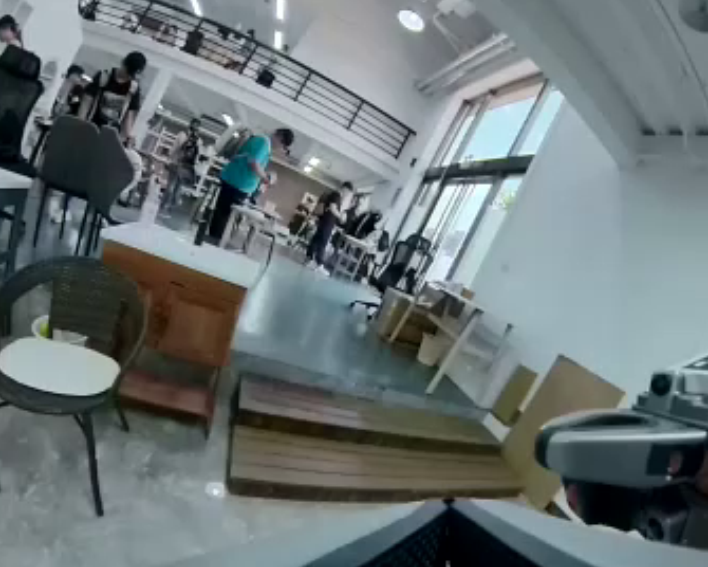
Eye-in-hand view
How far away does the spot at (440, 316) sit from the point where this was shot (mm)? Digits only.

3066

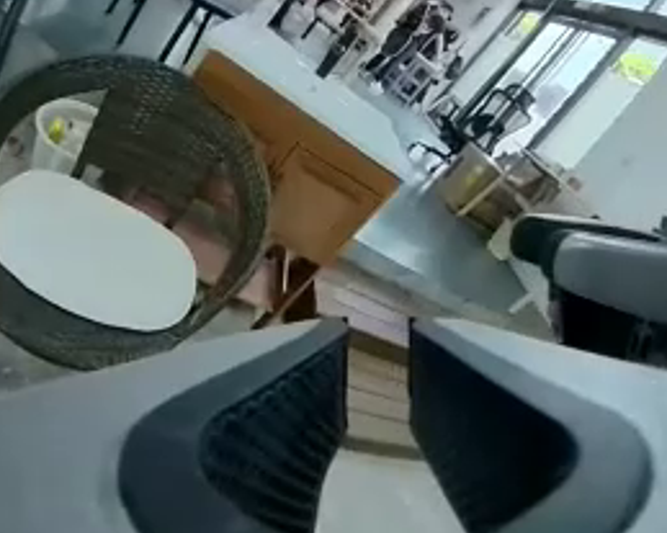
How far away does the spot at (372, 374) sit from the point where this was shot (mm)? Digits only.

1447

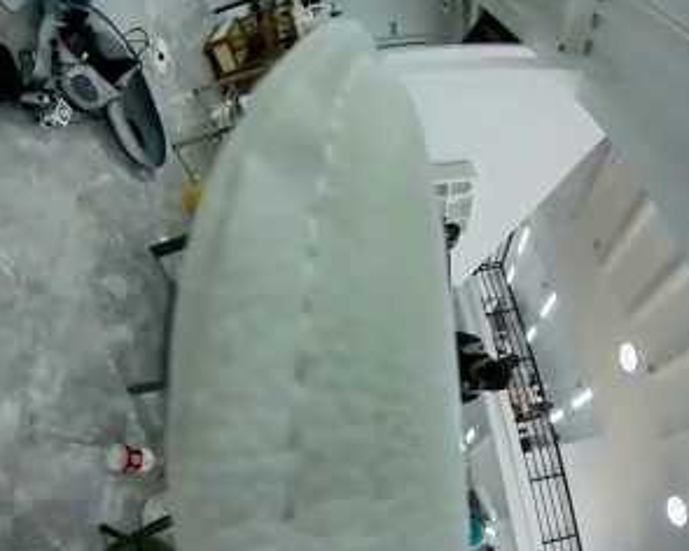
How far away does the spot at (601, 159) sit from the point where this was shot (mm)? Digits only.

6925

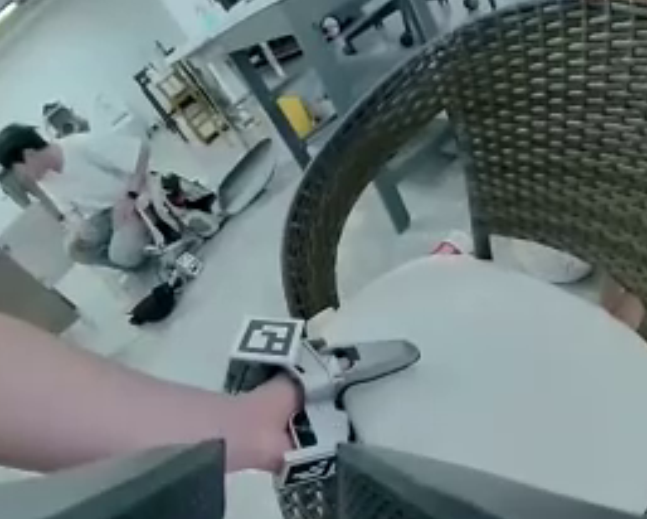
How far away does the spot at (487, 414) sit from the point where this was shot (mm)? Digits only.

360

